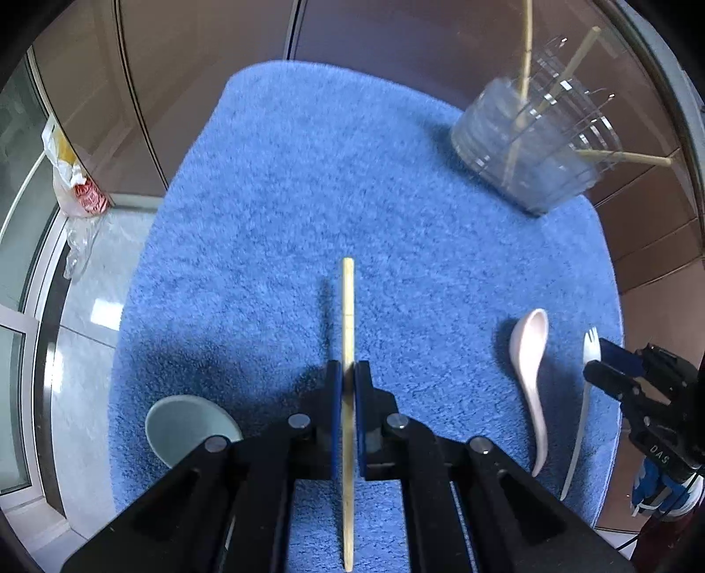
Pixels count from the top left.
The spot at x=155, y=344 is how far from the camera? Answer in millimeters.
~120 mm
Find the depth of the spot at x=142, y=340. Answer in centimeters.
~11.8 cm
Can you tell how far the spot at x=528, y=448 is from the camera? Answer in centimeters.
~16.1 cm
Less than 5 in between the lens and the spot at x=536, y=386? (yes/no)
no
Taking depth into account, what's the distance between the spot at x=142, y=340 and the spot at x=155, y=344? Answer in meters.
~0.009 m
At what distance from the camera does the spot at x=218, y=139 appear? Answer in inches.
~6.4 in
